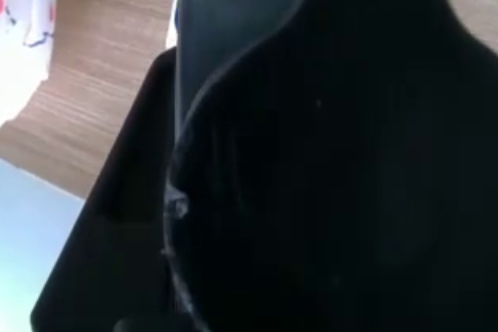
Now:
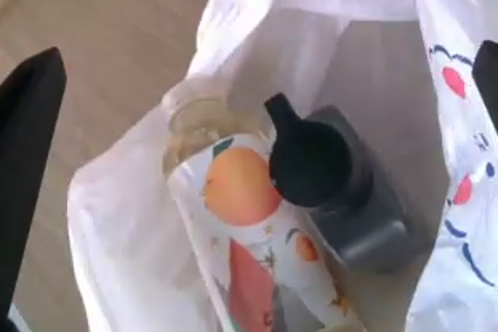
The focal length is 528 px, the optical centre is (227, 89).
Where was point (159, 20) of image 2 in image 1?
out of view
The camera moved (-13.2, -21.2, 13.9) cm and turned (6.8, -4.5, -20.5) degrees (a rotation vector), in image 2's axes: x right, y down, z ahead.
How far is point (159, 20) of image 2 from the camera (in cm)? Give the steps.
Same point in image 1: out of view, so can't triangulate
Depth by eye ≈ 43.5 cm
